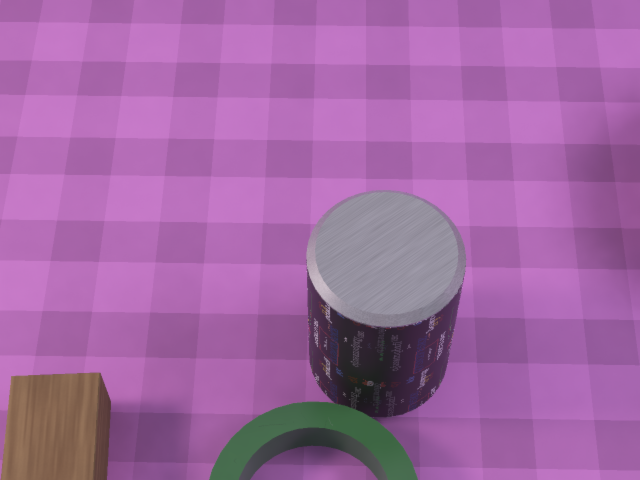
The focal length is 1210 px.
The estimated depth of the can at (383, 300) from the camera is 0.54 metres.
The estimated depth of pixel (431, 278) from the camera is 0.55 metres.
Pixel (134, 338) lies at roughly 0.66 metres from the camera.
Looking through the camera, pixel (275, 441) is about 0.60 metres away.
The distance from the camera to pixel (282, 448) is 0.62 metres.
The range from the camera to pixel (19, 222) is 0.70 metres.
